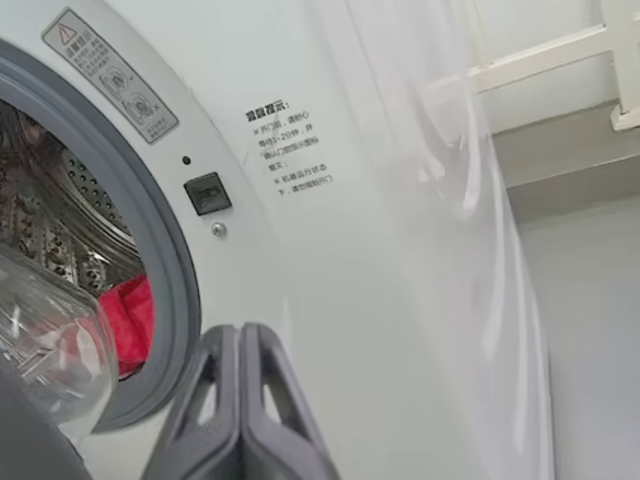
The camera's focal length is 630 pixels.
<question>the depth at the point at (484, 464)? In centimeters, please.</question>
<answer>38.7 centimeters</answer>
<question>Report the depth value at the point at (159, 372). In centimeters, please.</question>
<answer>43.7 centimeters</answer>
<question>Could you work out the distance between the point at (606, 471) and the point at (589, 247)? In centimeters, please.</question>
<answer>41.2 centimeters</answer>
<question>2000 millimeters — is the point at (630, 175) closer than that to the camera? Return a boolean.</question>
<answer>true</answer>
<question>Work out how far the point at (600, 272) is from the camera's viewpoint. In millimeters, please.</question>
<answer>934 millimeters</answer>
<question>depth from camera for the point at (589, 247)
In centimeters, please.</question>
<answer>99.2 centimeters</answer>
